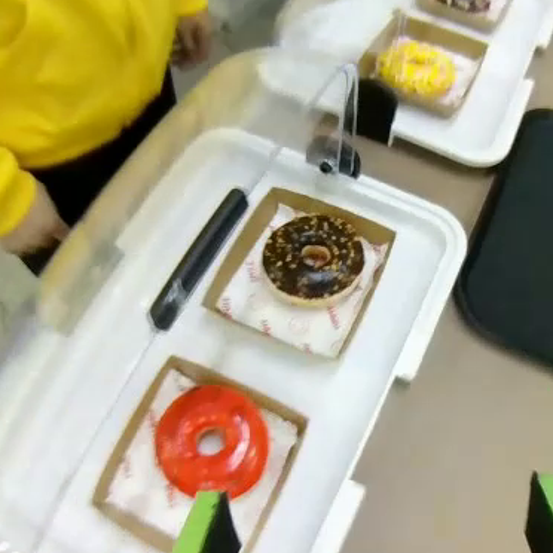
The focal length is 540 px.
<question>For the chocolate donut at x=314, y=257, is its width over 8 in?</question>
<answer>no</answer>
